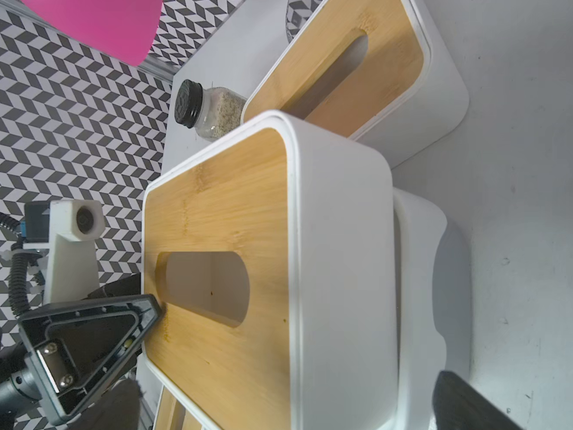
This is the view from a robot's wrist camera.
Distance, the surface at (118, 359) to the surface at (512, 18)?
12.7 in
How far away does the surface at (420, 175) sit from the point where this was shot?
8.9 in
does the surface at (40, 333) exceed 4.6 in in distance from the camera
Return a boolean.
true
